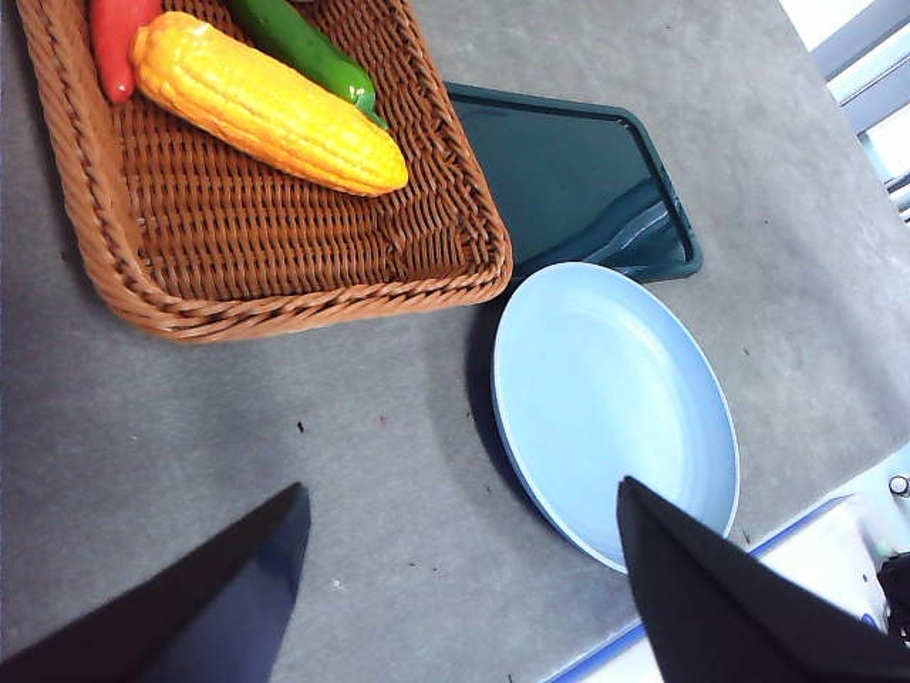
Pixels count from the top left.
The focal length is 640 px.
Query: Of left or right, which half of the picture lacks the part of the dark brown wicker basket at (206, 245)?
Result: Right.
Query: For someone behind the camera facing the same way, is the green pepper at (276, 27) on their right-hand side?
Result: No.
